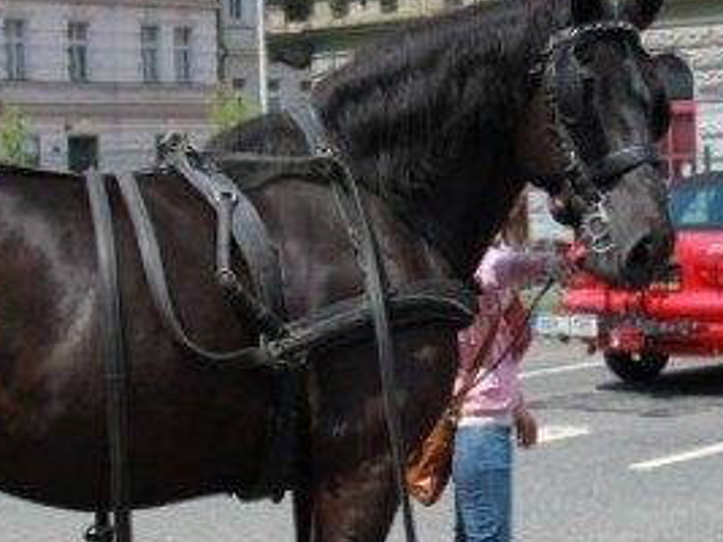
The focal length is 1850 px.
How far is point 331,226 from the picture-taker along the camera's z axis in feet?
16.6

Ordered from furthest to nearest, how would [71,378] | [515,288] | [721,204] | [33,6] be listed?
[33,6], [721,204], [515,288], [71,378]

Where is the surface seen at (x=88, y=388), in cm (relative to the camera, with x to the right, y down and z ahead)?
(-69, 30, 472)

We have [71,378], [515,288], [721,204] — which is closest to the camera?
[71,378]

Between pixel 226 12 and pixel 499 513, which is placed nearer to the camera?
pixel 499 513

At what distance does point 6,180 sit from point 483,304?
1.68m

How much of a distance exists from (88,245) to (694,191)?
11.1m

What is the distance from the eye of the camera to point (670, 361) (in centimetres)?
1676

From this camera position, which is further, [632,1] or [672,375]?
[672,375]

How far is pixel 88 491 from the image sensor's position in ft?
15.9

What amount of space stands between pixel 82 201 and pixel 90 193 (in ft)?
0.10

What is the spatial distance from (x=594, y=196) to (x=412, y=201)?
0.53 m

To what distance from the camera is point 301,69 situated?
1964 inches

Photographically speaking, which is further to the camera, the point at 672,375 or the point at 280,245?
the point at 672,375

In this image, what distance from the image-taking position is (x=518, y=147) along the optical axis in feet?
16.9

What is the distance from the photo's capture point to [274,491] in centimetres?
504

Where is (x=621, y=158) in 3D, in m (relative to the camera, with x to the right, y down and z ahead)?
(0.69, -0.30, 4.89)

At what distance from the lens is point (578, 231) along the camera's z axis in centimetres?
505

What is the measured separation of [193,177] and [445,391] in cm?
89

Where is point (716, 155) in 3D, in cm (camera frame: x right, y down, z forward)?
(728, -238, 3774)

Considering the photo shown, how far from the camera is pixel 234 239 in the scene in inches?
193

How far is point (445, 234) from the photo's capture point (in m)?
5.19

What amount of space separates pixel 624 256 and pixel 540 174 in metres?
0.39
